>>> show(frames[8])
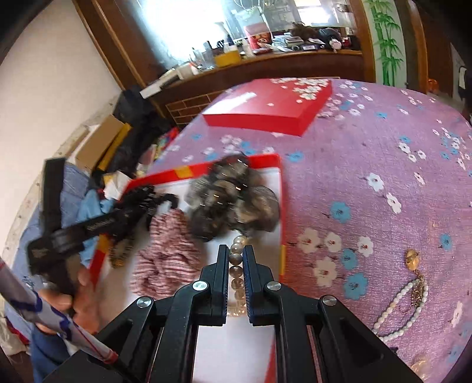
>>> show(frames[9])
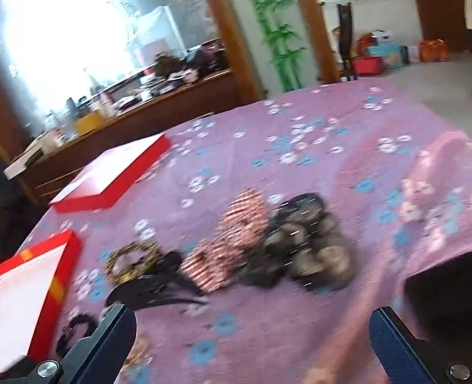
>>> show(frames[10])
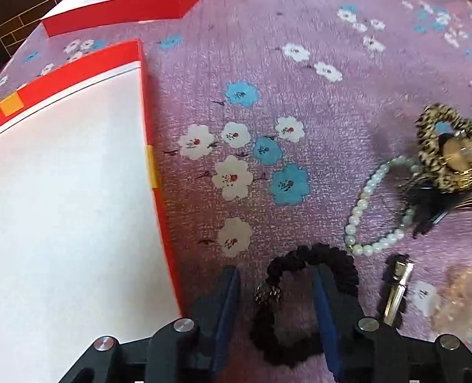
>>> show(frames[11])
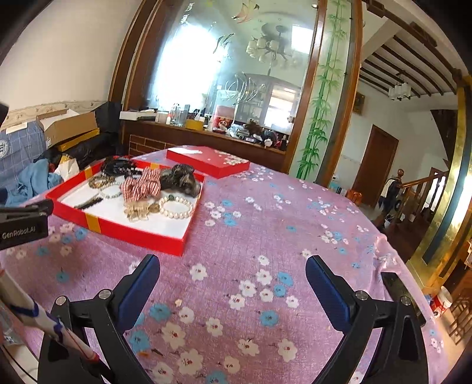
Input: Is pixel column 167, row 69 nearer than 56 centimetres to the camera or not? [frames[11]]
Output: no
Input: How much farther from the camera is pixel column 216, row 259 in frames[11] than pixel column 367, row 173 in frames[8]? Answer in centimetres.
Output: 5.9 centimetres
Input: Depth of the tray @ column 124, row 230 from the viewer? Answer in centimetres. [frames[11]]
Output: roughly 20.5 centimetres
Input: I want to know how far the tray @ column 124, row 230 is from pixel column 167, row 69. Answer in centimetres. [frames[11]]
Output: roughly 147.2 centimetres
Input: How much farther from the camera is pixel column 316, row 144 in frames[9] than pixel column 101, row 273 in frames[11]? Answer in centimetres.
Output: 28.3 centimetres
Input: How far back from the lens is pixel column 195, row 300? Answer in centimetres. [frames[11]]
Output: roughly 17.2 centimetres
